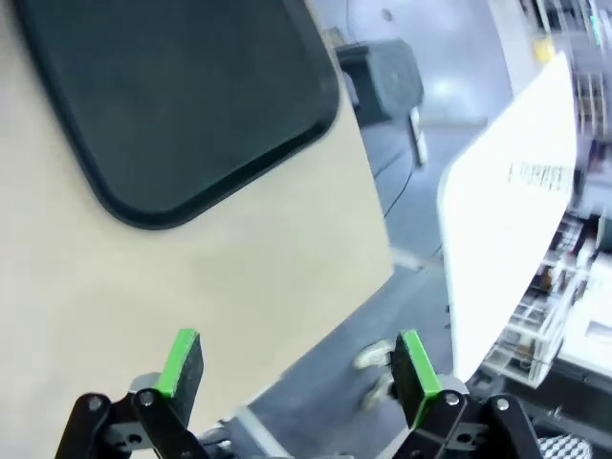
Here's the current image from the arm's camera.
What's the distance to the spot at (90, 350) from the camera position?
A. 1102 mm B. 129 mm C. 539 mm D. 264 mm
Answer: D
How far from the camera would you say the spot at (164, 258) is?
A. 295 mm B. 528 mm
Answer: A
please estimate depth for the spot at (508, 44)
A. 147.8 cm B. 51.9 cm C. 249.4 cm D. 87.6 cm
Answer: C
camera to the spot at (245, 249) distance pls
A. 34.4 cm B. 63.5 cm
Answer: A
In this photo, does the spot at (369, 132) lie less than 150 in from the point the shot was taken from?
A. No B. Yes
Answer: B
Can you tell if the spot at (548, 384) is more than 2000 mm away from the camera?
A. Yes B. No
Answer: A
